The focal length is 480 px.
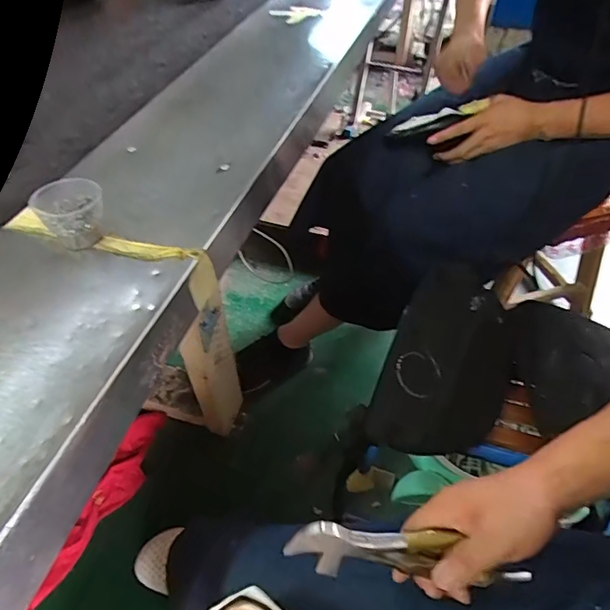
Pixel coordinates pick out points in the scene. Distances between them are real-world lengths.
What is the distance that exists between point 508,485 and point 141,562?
778mm

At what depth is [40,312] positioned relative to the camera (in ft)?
1.422

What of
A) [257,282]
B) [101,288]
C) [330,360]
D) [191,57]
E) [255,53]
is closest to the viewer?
[101,288]

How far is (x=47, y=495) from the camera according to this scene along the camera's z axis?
13.14 inches

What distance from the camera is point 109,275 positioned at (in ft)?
1.526

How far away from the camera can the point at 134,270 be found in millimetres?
468

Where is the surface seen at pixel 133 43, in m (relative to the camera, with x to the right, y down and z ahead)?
(-0.335, -0.509, 0.936)

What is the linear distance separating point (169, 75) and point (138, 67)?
0.070 metres

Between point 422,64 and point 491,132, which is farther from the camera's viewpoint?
point 422,64

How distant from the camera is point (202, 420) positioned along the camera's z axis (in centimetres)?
103.4

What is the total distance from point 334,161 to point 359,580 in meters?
0.796

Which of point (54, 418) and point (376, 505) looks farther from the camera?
point (376, 505)

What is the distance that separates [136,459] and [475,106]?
0.965 meters

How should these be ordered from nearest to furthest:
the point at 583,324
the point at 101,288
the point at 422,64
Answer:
the point at 101,288
the point at 583,324
the point at 422,64

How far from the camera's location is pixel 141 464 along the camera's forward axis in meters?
1.019

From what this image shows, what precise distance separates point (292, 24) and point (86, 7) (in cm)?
55.5

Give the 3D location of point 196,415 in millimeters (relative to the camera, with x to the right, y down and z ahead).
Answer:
(-234, 239, 1037)

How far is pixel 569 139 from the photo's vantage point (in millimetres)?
798

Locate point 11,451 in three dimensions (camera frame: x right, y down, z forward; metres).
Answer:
(-0.215, 0.107, 0.352)

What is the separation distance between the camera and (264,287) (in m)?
1.382

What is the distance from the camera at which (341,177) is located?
105.4cm

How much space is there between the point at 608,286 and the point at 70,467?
1774mm
